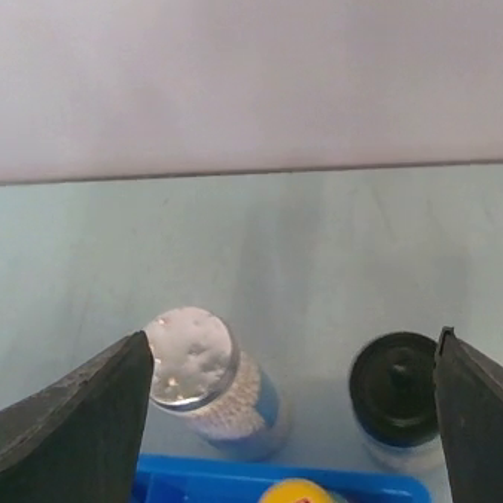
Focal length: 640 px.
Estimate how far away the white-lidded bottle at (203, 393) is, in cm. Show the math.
True size ≈ 5.0 cm
Edges: (177, 414), (249, 357)
Apparent size = √((249 - 177)² + (414 - 357)²) = 92 px
Distance from the camera = focal length · true size / apparent size = 640 · 5.0 / 92 = 34.8 cm
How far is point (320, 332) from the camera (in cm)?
49.6
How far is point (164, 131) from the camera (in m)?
0.54
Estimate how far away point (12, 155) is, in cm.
59.4
